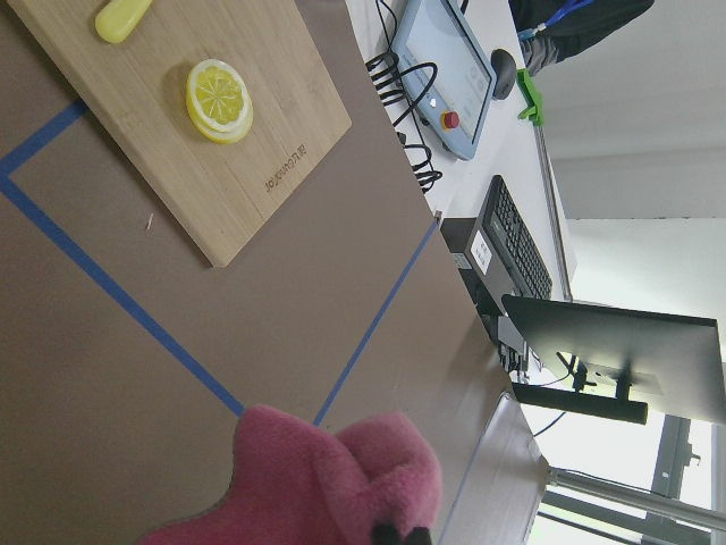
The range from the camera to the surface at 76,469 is 40 cm.
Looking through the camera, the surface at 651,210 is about 212 cm away.
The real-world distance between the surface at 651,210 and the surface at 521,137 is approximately 115 cm.
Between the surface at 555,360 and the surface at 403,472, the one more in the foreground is the surface at 403,472.
